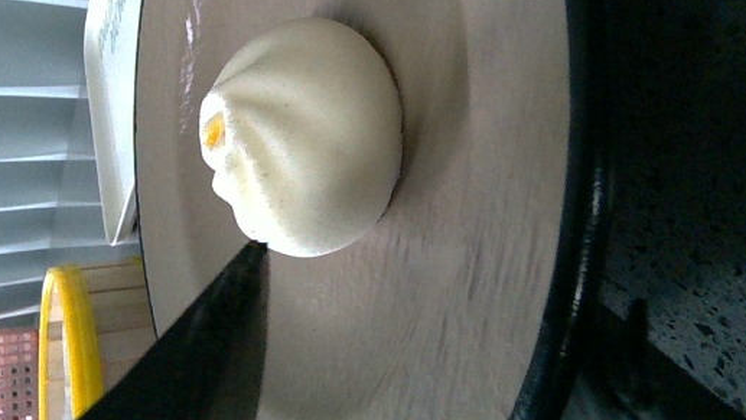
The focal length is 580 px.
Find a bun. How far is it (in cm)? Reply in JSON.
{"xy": [308, 153], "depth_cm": 12.1}
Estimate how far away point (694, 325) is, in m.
0.100
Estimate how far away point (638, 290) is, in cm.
10.8
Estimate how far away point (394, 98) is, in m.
0.132
